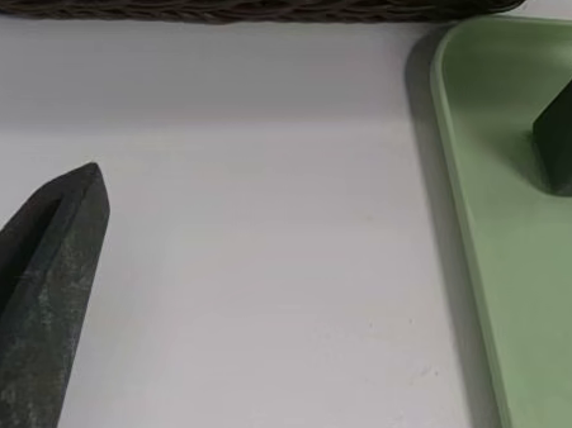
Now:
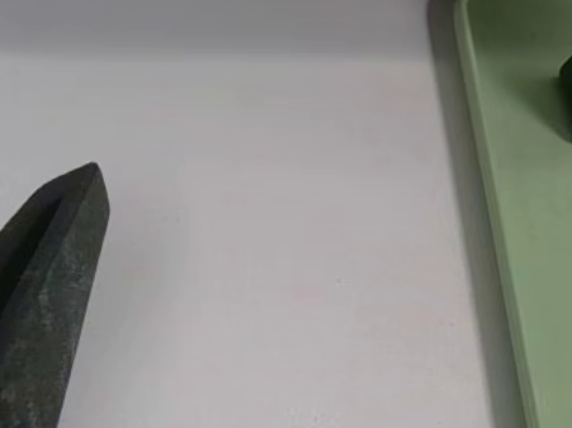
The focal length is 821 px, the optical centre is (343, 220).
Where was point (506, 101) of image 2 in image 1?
[481, 156]
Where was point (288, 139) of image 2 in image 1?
[275, 202]
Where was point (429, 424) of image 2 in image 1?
out of view
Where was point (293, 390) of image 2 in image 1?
out of view
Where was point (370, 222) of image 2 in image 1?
[356, 278]
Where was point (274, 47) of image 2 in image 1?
[260, 115]
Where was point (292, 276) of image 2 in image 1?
[282, 333]
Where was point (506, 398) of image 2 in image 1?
out of view
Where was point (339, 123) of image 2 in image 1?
[323, 184]
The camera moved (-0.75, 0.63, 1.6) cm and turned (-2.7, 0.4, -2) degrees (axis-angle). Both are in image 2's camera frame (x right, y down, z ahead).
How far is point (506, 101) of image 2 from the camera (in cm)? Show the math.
Match in image 1: (481, 156)
Lens distortion: small
Corrected for the turn = (481, 156) rotated by (2.7, -0.4, 2) degrees = (479, 122)
Parallax in x = 479 − 506 = -27 px
Pixels from centre = 479 − 343 = 136 px
Depth = (focal length × move right − pixels from centre × move ahead) / parallax = (821 × (-0.75) − 136 × 1.6) / (-27) = (-615.75 − 217.6) / (-27) = -833.35 / (-27) = 30.9 cm
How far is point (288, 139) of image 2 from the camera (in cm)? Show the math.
Match in image 1: (275, 202)
Lens distortion: small
Corrected for the turn = (275, 202) rotated by (2.7, -0.4, 2) degrees = (270, 161)
Parallax in y = 161 − 139 = 22 px
Pixels from centre = 161 − 220 = -59 px
Depth = (focal length × move down − pixels from centre × move ahead) / parallax = (821 × 0.63 − (-59) × 1.6) / 22 = (517.23 − (-94.4)) / 22 = 611.63 / 22 = 27.8 cm
